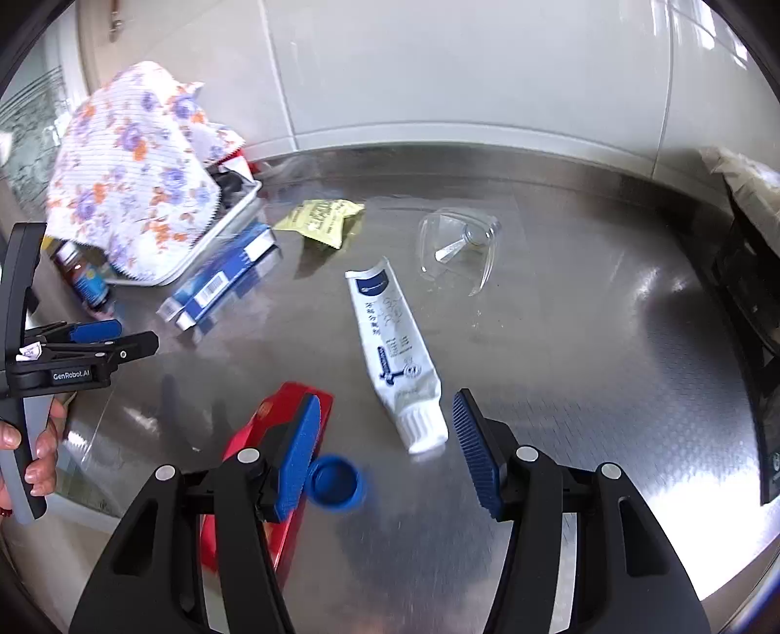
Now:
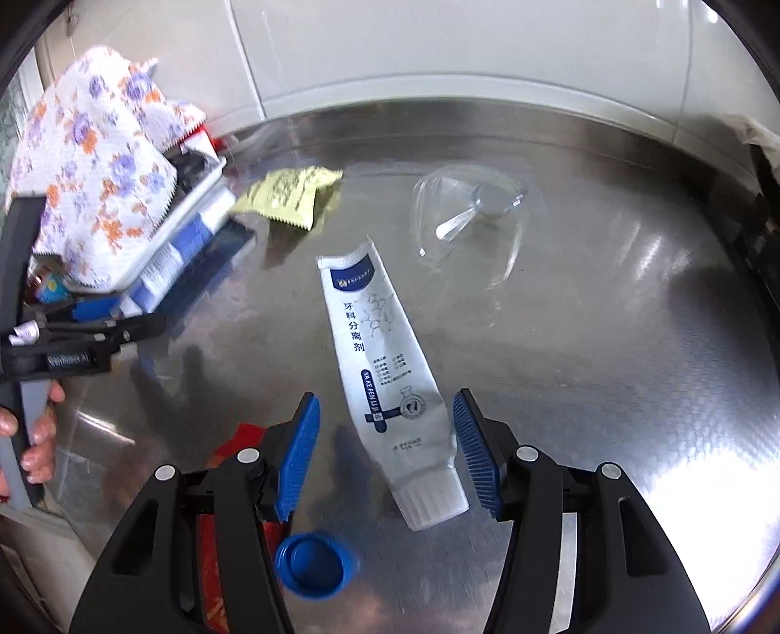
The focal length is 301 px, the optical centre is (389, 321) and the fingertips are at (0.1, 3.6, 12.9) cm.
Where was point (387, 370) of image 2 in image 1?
[396, 347]
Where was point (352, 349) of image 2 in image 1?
[371, 333]
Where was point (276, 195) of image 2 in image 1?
[313, 220]
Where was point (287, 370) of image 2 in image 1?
[315, 358]
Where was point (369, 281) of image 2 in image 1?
[385, 288]
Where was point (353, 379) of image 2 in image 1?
[371, 353]
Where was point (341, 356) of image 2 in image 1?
[363, 337]
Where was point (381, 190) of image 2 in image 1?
[397, 222]
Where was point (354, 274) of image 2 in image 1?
[373, 283]
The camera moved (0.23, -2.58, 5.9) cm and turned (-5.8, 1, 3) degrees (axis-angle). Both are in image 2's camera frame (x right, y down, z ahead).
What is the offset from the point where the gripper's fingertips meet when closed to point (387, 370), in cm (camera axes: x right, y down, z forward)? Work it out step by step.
Match in image 1: (396, 347)
Lens distortion: small
Without the rotation = (396, 347) rotated by (5.8, -1, -3) degrees = (391, 316)
Shift in y = 316 - 370 = -54 px
Pixels from centre = 316 - 321 = -5 px
Depth = (focal length * move down - pixels from centre * move ahead) / shift = (301 * (-2.58) - (-5) * 5.9) / (-54) = (-776.58 - (-29.5)) / (-54) = -747.08 / (-54) = 13.8 cm
Right of the camera = (x - centre x) * depth / focal length = (387 - 389) * 13.8 / 301 = -0.1 cm
Down from the camera = (y - centre y) * depth / focal length = (370 - 321) * 13.8 / 301 = 2.2 cm
From the fingertips = (right, down, depth) - fingertips = (-0.1, 2.2, 13.8) - (0.1, 3.6, 12.9) = (-0.2, -1.4, 0.9) cm
Is that point where the fingertips would close? maybe
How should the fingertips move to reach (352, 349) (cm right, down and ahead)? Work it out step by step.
Match in image 1: (371, 333)
Lens distortion: small
Without the rotation = (371, 333) rotated by (5.8, -1, -3) degrees = (366, 304)
Shift in y = 304 - 349 = -45 px
Pixels from centre = 304 - 321 = -17 px
Depth = (focal length * move down - pixels from centre * move ahead) / shift = (301 * (-2.58) - (-17) * 5.9) / (-45) = (-776.58 - (-100.3)) / (-45) = -676.28 / (-45) = 15.0 cm
Right of the camera = (x - centre x) * depth / focal length = (352 - 389) * 15.0 / 301 = -1.8 cm
Down from the camera = (y - centre y) * depth / focal length = (349 - 321) * 15.0 / 301 = 1.4 cm
From the fingertips = (right, down, depth) - fingertips = (-1.8, 1.4, 15.0) - (0.1, 3.6, 12.9) = (-1.9, -2.2, 2.1) cm
Is that point where the fingertips would close? no
